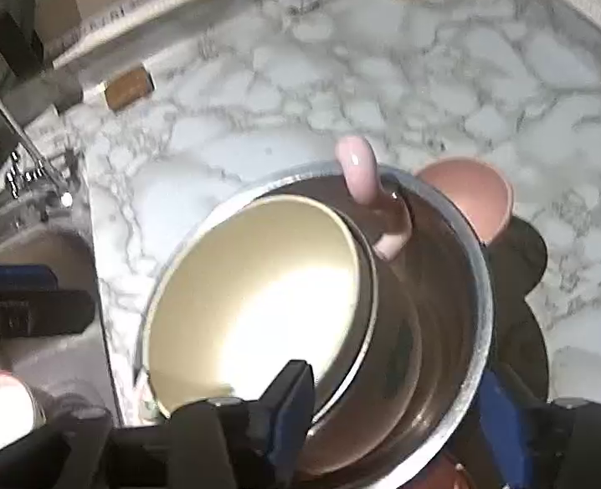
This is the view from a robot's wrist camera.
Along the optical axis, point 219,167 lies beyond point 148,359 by 23 centimetres.
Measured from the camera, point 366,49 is 56 centimetres away.
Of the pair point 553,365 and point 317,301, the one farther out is point 553,365.
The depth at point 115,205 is 53 centimetres.
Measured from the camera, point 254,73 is 58 centimetres away.
